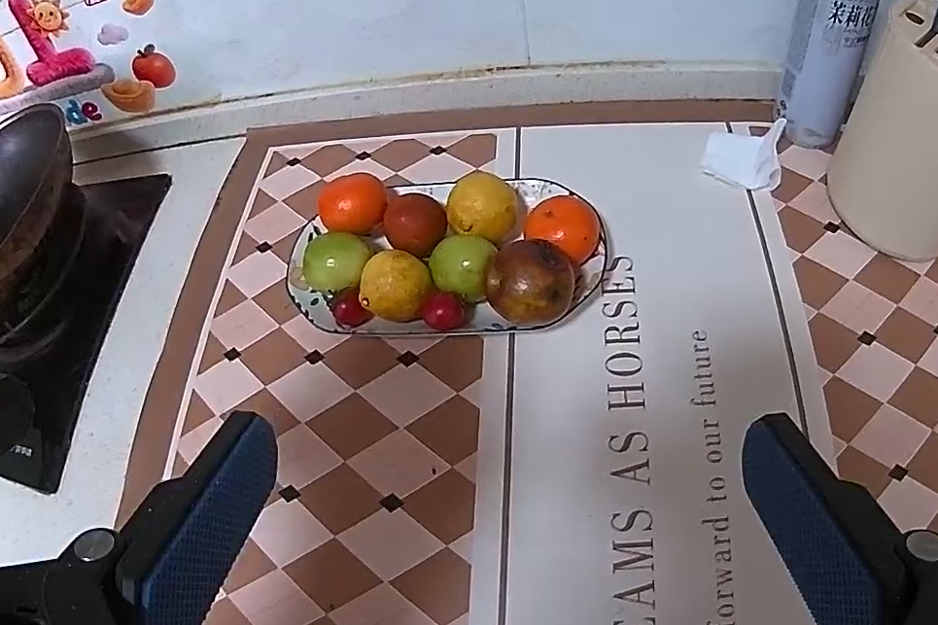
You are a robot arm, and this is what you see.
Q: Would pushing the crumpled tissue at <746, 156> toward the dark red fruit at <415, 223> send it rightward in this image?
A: no
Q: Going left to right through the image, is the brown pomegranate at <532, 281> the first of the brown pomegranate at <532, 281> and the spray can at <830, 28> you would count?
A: yes
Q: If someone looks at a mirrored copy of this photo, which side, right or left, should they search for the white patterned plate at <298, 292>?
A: right
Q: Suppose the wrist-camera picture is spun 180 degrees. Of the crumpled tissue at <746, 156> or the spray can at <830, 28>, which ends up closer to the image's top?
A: the crumpled tissue
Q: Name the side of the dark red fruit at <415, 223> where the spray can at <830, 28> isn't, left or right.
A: left
